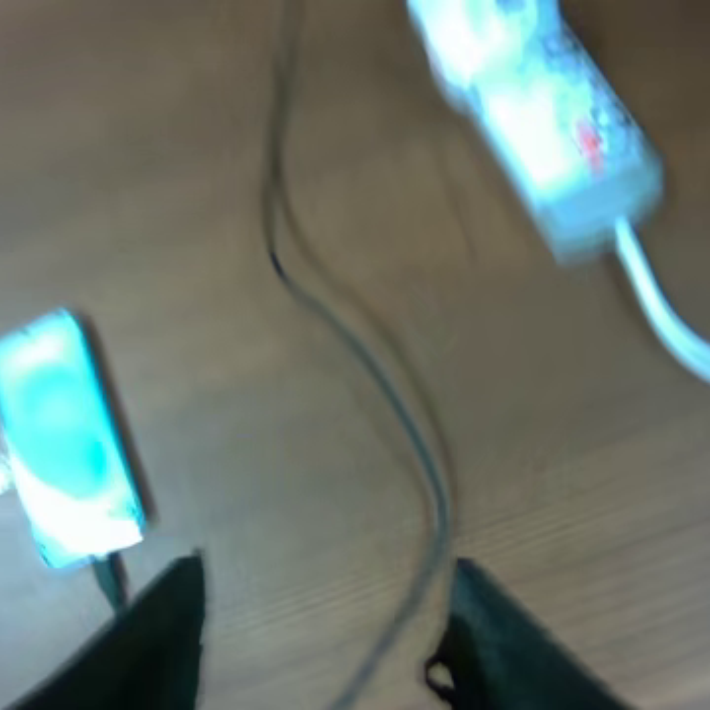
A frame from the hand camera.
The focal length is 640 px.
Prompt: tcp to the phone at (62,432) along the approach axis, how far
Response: 26.6 cm

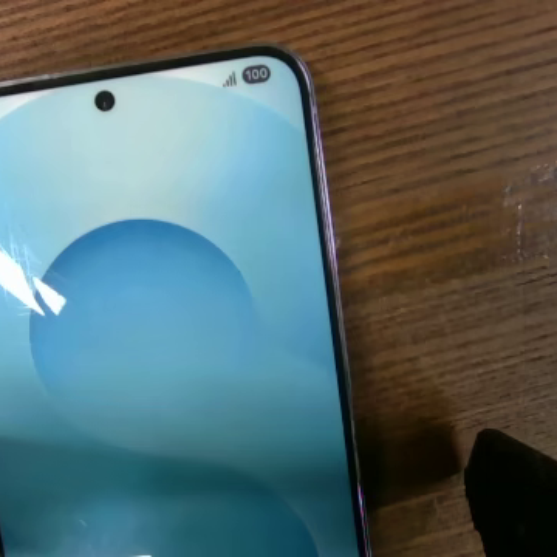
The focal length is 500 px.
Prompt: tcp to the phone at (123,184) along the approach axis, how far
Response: 1.7 cm

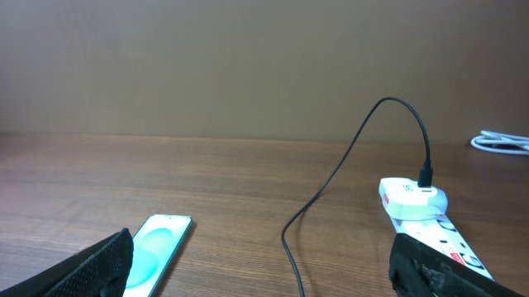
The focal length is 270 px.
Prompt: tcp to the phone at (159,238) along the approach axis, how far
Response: 19.9 cm

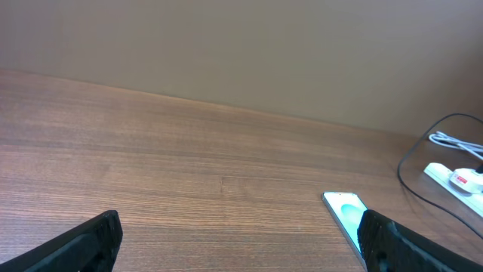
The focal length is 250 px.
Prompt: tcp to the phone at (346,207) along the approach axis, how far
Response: 22.7 cm

